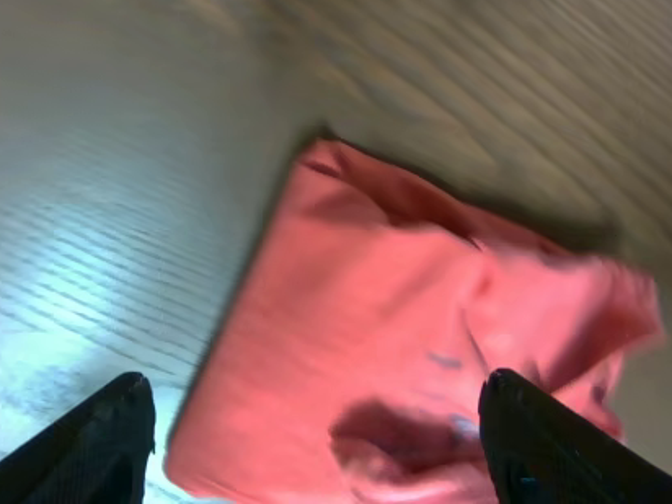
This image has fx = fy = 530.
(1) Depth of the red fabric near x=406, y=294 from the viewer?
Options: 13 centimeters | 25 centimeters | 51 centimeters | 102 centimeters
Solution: 25 centimeters
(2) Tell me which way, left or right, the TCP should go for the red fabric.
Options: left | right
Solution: right
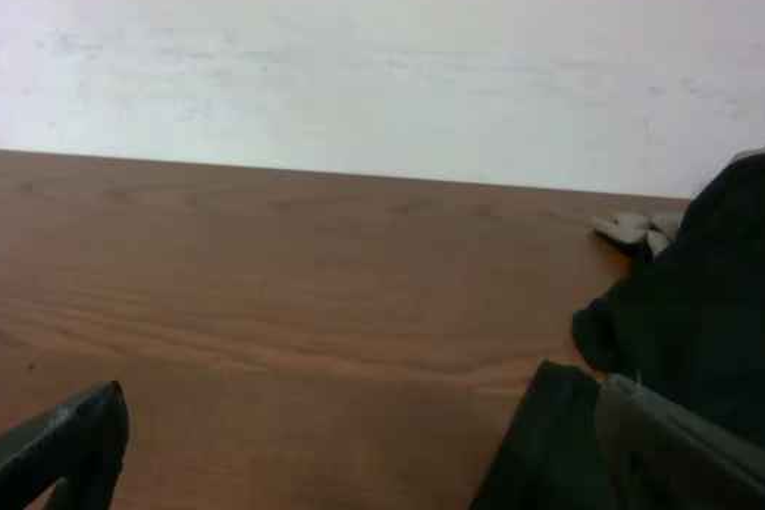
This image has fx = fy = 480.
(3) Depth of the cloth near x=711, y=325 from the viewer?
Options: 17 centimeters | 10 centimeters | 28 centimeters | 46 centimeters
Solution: 28 centimeters
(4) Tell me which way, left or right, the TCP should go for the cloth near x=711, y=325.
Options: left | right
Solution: right
